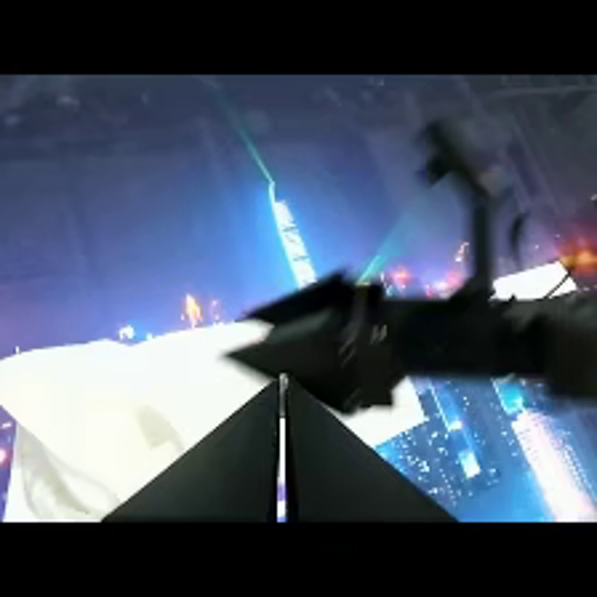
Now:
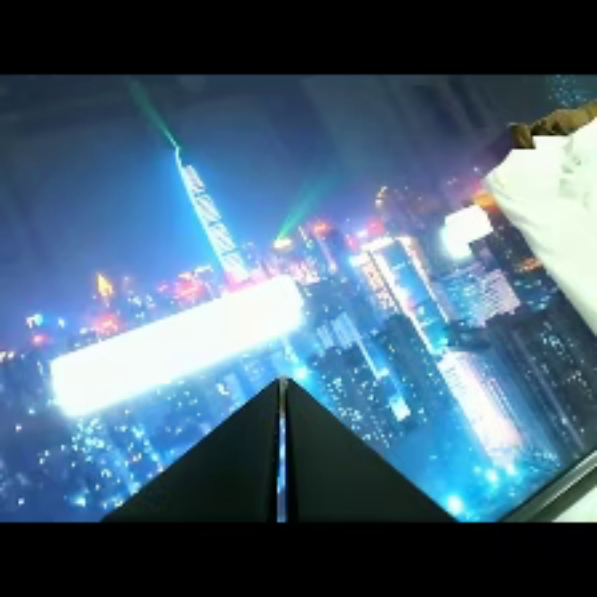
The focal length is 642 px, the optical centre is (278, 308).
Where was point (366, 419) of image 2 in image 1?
[435, 472]
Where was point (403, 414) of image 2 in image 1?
[473, 472]
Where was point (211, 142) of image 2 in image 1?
[302, 180]
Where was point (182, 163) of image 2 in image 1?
[275, 198]
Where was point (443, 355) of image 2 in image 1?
[519, 415]
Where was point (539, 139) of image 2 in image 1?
out of view
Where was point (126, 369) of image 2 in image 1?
[201, 391]
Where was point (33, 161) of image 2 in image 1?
[133, 181]
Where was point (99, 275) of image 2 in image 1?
[188, 298]
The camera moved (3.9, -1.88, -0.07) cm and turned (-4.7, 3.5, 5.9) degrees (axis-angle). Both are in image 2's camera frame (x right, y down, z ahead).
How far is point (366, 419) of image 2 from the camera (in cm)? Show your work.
Same point in image 1: (435, 472)
Lens distortion: small
With the camera's turn undone = (435, 472) rotated by (4.7, -3.5, -5.9) degrees = (405, 401)
Disparity in x = 405 - 366 = 39 px
Pixels from centre = 405 - 278 = 127 px
Depth = (focal length × move right - pixels from centre × move ahead) / disparity = (642 × 3.9 - 127 × (-0.07)) / 39 = (2503.8 - (-8.89)) / 39 = 2512.69 / 39 = 64.4 cm
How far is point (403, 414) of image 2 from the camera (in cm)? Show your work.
Same point in image 1: (473, 472)
Lens distortion: small
With the camera's turn undone = (473, 472) rotated by (4.7, -3.5, -5.9) degrees = (441, 397)
Disparity in x = 441 - 403 = 38 px
Pixels from centre = 441 - 278 = 163 px
Depth = (focal length × move right - pixels from centre × move ahead) / disparity = (642 × 3.9 - 163 × (-0.07)) / 38 = (2503.8 - (-11.41)) / 38 = 2515.21 / 38 = 66.2 cm
